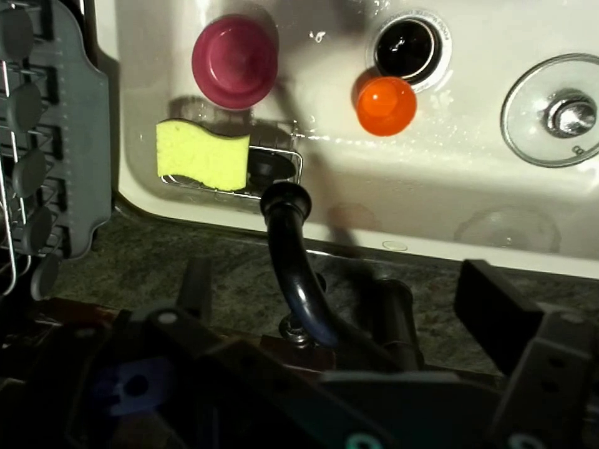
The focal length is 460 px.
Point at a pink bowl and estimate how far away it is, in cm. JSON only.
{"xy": [234, 62], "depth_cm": 64.6}
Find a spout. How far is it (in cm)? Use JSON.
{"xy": [293, 255], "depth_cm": 26.7}
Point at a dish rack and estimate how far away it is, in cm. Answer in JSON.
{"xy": [85, 161], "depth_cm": 50.8}
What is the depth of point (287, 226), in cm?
27.8
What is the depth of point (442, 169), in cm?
69.3
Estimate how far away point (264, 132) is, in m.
0.71
